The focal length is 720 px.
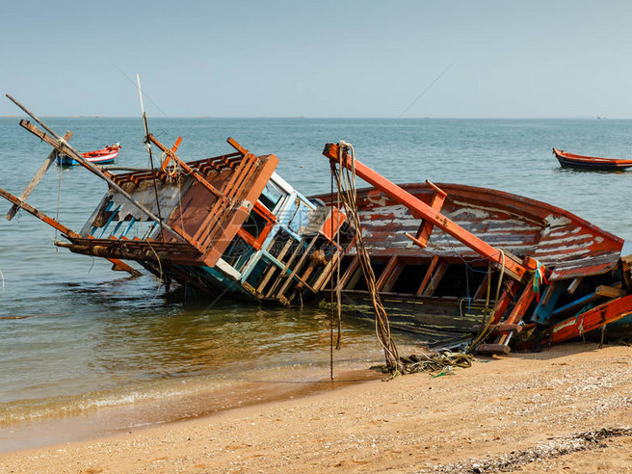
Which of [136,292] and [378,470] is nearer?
[378,470]

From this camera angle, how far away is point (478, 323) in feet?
42.5

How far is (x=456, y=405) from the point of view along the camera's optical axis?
332 inches

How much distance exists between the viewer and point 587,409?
25.2ft

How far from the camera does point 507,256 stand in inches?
448

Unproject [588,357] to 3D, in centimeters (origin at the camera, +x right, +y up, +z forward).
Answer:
(394, -175, 1058)

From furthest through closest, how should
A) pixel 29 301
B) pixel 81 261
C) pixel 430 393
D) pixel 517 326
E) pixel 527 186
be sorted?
pixel 527 186
pixel 81 261
pixel 29 301
pixel 517 326
pixel 430 393

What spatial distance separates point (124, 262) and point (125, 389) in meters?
10.1

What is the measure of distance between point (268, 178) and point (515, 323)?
17.2 feet

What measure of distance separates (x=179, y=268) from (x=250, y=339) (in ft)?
8.02

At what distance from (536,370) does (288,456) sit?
4.44 metres

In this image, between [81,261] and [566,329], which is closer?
[566,329]

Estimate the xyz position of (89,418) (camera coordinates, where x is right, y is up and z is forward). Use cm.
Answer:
(-307, -246, 957)

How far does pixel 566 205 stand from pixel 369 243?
23601mm

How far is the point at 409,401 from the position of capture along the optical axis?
8.87 m

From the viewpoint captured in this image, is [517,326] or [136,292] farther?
[136,292]

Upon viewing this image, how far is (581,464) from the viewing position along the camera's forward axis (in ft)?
18.6

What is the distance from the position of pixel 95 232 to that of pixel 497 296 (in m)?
8.81

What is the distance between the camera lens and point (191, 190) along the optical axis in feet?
46.4

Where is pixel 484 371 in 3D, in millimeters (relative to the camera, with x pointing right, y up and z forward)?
(2378, -1904, 10270)

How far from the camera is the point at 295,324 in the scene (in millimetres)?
14247

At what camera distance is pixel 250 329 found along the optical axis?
14.0 meters

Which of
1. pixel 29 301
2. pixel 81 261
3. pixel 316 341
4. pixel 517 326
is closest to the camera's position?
pixel 517 326
